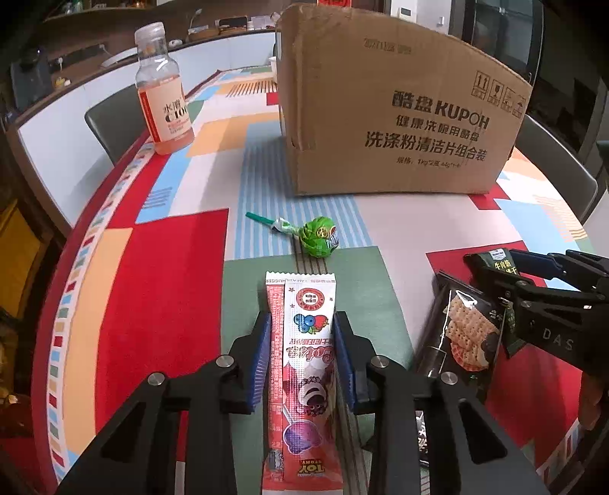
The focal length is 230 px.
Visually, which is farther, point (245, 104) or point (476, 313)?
point (245, 104)

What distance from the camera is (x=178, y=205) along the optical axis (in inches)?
7.60

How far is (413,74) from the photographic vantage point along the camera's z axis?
0.10m

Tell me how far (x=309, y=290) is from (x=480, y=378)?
11.4 cm

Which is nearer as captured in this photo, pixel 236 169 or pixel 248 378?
pixel 248 378

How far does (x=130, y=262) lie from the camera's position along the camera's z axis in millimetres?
154

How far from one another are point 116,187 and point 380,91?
0.30m

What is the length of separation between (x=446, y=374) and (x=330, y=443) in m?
0.06

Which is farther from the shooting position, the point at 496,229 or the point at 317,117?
the point at 496,229

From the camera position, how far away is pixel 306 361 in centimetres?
10.4

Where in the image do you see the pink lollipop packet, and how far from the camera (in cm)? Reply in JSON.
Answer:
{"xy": [301, 381], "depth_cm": 9.9}

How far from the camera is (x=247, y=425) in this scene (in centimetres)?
9.6

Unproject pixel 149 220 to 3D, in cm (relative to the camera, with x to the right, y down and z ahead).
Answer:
(-14.1, -3.6, 18.3)

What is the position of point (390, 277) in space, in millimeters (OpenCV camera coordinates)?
(59, 12, 148)

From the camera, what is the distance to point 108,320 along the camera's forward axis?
123 millimetres

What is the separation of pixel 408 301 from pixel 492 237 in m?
0.13

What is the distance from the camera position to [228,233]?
172 millimetres

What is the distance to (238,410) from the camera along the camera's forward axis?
6.3 cm
